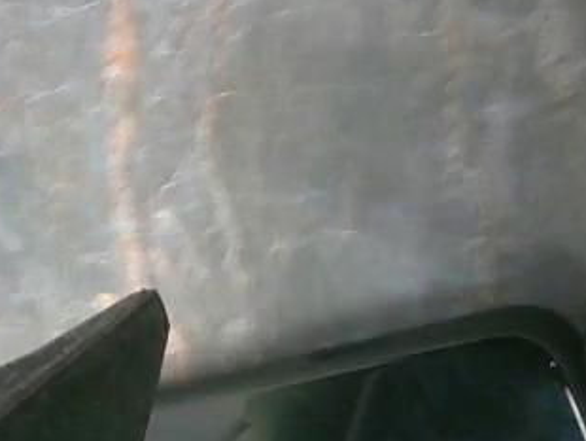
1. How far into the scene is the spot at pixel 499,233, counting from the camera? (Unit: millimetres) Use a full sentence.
The spot at pixel 499,233 has a depth from the camera of 154 millimetres.
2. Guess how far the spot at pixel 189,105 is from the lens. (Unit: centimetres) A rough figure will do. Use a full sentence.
The depth of the spot at pixel 189,105 is 19 centimetres.
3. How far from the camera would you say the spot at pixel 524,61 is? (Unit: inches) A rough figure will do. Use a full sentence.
From the viewpoint of this photo, the spot at pixel 524,61 is 6 inches away.
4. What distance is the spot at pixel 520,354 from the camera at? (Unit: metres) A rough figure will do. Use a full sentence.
Seen from the camera, the spot at pixel 520,354 lies at a depth of 0.15 metres.
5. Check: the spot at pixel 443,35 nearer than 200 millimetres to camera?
yes
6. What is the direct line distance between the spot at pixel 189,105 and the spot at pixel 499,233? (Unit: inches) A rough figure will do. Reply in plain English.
Straight-line distance, the spot at pixel 189,105 to the spot at pixel 499,233: 3 inches.
